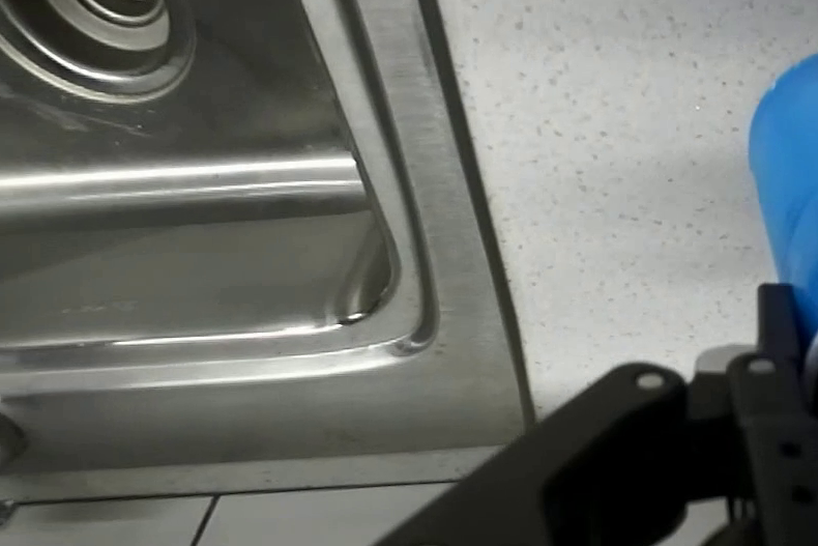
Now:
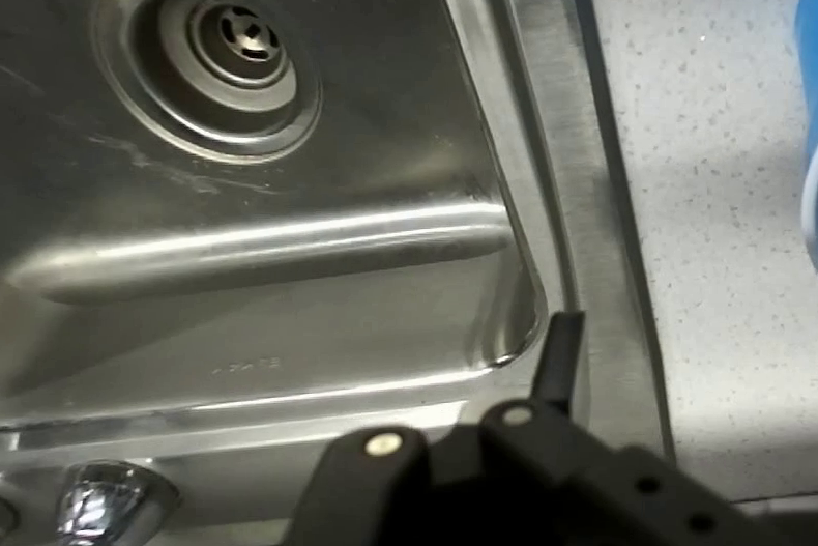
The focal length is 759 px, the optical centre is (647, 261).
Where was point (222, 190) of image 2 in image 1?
[91, 128]
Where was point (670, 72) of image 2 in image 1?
[521, 32]
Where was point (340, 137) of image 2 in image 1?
[213, 82]
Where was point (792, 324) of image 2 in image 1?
[651, 298]
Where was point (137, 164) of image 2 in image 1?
[0, 95]
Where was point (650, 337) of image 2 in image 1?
[511, 301]
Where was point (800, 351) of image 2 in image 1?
[660, 326]
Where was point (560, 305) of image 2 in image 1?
[419, 262]
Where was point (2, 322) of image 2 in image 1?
out of view
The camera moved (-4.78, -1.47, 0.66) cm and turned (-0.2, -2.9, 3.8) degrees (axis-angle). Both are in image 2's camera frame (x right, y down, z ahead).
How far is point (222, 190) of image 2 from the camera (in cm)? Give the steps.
In image 1: (91, 128)
Lens distortion: small
Corrected for the turn = (91, 128) rotated by (0.2, 2.9, -3.8) degrees = (140, 165)
Parallax in x = 140 − 222 = -82 px
Pixels from centre = 140 − 647 = -507 px
Depth = (focal length × move right − pixels from centre × move ahead) / parallax = (759 × (-4.78) − (-507) × 0.66) / (-82) = (-3628.02 − (-334.62)) / (-82) = -3293.4 / (-82) = 40.2 cm
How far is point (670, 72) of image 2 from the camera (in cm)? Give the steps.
In image 1: (521, 32)
Lens distortion: small
Corrected for the turn = (521, 32) rotated by (0.2, 2.9, -3.8) degrees = (545, 38)
Parallax in x = 545 − 670 = -125 px
Pixels from centre = 545 − 647 = -102 px
Depth = (focal length × move right − pixels from centre × move ahead) / parallax = (759 × (-4.78) − (-102) × 0.66) / (-125) = (-3628.02 − (-67.32)) / (-125) = -3560.7 / (-125) = 28.5 cm
